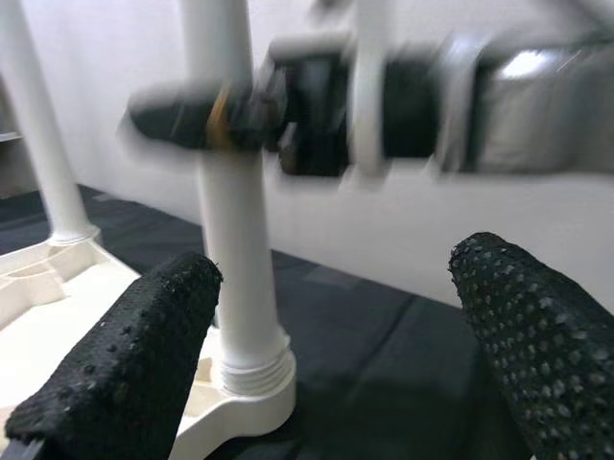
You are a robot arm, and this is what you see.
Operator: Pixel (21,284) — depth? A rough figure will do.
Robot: 17 inches
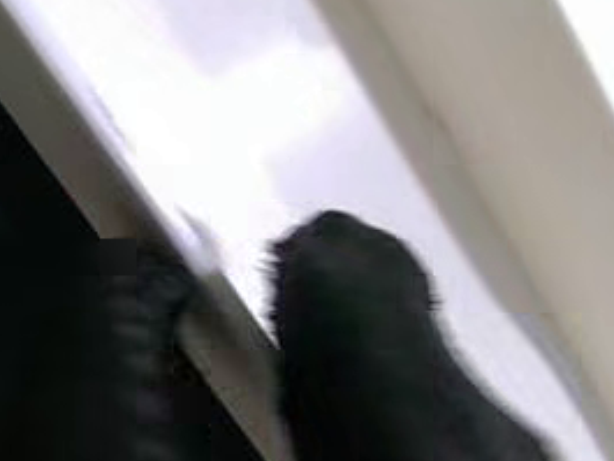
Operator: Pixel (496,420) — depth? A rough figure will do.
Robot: 3 inches
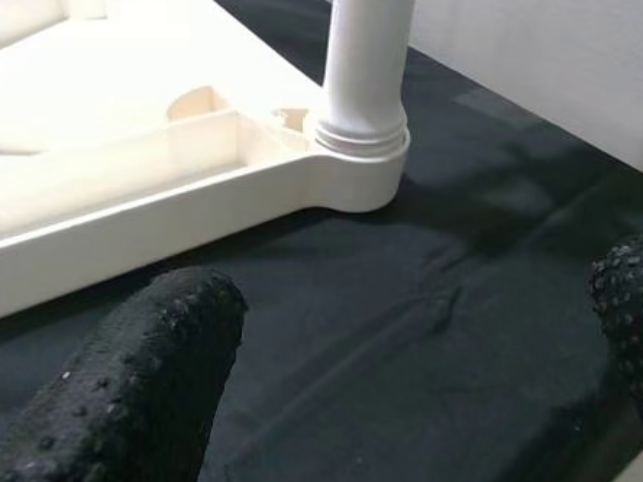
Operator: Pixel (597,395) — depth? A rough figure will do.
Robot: 11 inches
